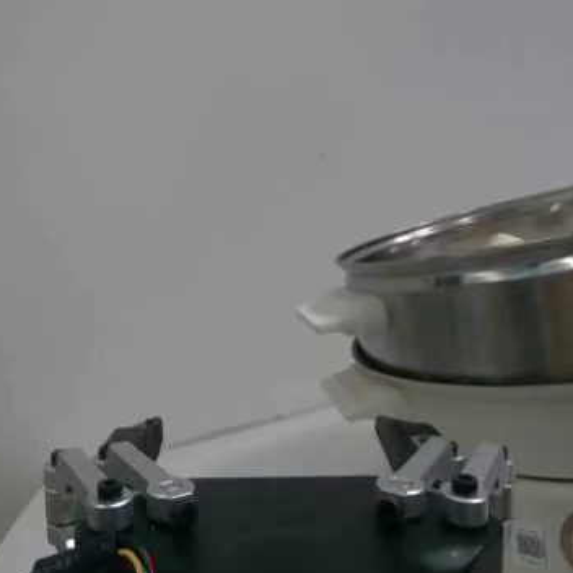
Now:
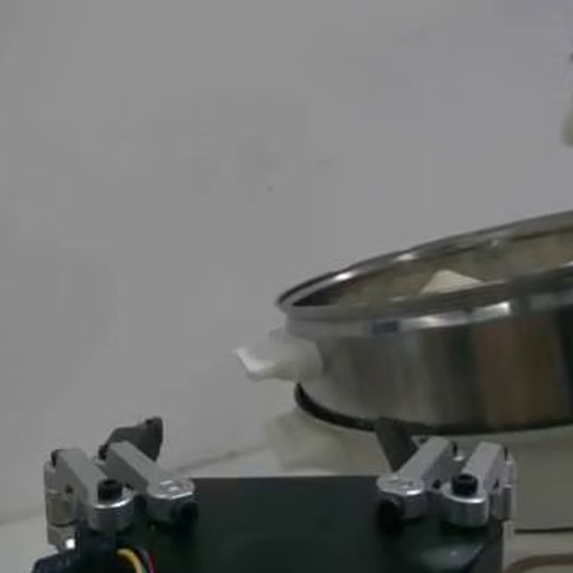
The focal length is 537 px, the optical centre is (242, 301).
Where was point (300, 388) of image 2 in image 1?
[357, 344]
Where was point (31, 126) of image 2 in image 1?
[89, 96]
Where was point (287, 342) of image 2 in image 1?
[349, 298]
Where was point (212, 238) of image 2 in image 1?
[264, 205]
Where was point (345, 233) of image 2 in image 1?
[398, 200]
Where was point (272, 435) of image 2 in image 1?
[332, 390]
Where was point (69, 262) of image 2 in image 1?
[125, 229]
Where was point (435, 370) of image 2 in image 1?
[499, 323]
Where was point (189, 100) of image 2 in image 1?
[242, 66]
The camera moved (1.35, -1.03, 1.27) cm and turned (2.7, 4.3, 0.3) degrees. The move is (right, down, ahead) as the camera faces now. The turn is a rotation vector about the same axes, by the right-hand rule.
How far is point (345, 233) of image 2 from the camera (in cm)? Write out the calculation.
Match in image 1: (398, 200)
Lens distortion: small
With the camera's turn undone = (398, 200) rotated by (-2.7, -4.3, -0.3) degrees = (354, 227)
Parallax in x = 354 - 345 = 9 px, too small to triangulate
Estimated depth ≈ 68.8 cm
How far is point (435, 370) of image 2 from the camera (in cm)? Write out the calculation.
Match in image 1: (499, 323)
Lens distortion: small
With the camera's turn undone = (499, 323) rotated by (-2.7, -4.3, -0.3) degrees = (452, 346)
Parallax in y = 346 - 370 = -24 px
Pixels from centre = 346 - 301 = 45 px
Depth = (focal length · move down - pixels from centre · move ahead) / parallax = (537 · (-1.03) - 45 · 1.27) / (-24) = (-553.11 - 57.15) / (-24) = -610.26 / (-24) = 25.4 cm
